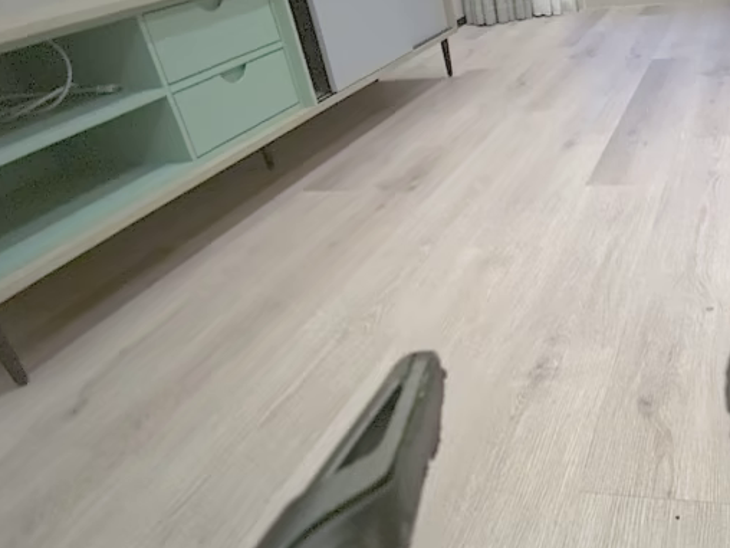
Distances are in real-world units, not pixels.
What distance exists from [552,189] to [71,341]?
3.322 feet

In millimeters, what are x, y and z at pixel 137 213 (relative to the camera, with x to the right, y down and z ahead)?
(-414, -116, 1544)

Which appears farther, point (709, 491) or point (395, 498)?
point (709, 491)

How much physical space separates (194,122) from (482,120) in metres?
0.93

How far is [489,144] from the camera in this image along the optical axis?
2.02m

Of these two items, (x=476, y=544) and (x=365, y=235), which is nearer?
(x=476, y=544)

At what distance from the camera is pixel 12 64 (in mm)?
1625

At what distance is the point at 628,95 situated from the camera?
2208 mm

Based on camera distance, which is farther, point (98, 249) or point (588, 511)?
point (98, 249)

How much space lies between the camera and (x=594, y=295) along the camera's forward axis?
118.5cm

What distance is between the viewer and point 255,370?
4.116 ft

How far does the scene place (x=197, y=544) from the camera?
942 millimetres

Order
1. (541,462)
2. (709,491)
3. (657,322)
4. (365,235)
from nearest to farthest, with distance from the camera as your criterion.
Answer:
(709,491) → (541,462) → (657,322) → (365,235)

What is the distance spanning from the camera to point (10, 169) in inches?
69.66

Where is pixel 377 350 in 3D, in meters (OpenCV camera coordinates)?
(0.024, 0.126, 1.210)

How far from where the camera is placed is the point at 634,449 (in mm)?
845

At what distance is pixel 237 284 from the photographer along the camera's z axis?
5.167 feet

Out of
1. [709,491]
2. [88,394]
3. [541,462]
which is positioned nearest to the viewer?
[709,491]

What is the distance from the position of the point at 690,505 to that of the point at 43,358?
3.872 ft

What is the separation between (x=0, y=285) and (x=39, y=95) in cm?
47.6

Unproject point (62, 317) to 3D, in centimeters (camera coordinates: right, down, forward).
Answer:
(-57.1, 8.5, 164.0)

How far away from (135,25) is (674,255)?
3.712 ft

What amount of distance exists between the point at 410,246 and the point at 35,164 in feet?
2.82
